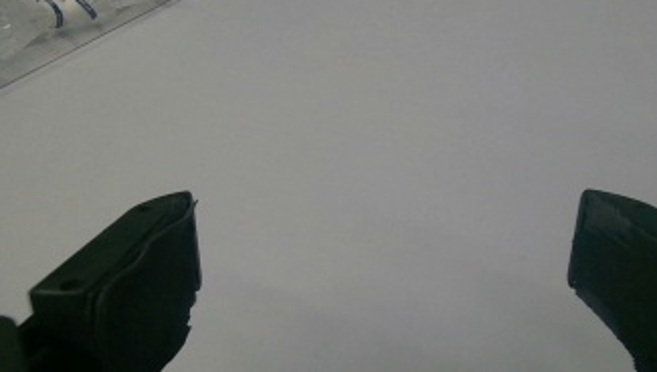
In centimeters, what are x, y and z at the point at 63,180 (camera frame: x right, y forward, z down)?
(-14.7, 24.9, -0.3)

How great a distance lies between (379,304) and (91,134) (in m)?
0.221

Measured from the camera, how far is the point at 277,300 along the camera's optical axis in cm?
16.7

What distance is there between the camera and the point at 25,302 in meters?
0.185

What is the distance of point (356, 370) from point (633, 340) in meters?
0.086

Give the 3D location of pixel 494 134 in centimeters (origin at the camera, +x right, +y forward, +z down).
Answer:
(8.4, 21.9, -2.6)

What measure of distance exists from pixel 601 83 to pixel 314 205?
0.576 feet

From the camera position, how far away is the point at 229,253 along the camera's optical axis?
0.619ft

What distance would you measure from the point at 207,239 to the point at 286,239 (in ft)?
0.119

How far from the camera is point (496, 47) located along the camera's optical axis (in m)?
0.286

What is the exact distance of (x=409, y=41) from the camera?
0.312m

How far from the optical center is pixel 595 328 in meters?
0.138

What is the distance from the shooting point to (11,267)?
0.667ft

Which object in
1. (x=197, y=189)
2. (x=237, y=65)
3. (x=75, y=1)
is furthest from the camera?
(x=75, y=1)

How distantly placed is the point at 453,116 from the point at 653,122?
0.096 metres

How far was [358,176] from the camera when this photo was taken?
8.35 inches

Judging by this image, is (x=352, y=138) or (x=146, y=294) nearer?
(x=146, y=294)

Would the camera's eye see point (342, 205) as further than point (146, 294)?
Yes

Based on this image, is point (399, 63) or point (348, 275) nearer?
point (348, 275)

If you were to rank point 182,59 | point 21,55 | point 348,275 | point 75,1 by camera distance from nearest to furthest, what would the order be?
point 348,275 → point 182,59 → point 21,55 → point 75,1

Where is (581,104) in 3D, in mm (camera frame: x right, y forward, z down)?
(134, 226, -43)

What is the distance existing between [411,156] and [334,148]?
0.041 meters

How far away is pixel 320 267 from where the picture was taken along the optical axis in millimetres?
175
